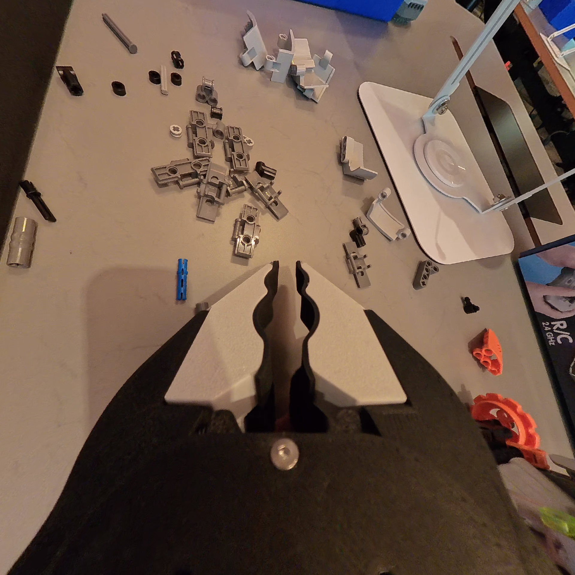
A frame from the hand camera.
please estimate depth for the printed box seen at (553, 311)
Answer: 24.4 cm
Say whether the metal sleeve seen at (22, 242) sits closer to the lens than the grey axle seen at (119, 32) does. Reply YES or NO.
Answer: YES
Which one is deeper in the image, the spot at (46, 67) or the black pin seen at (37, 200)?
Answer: the spot at (46, 67)
